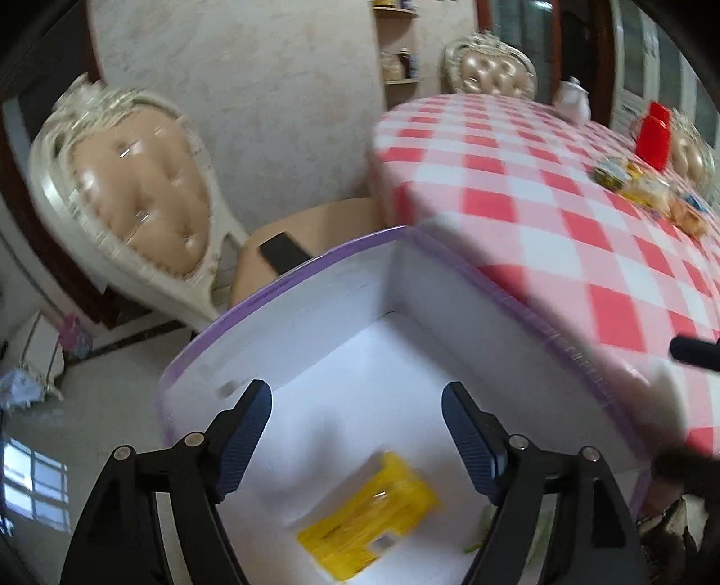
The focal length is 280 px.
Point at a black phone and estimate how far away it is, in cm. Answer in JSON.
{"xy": [281, 250], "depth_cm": 58.7}
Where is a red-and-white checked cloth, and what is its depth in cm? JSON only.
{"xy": [493, 171], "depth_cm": 27.2}
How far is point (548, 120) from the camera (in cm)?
48.8
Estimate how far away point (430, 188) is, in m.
0.255
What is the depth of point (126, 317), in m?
1.347
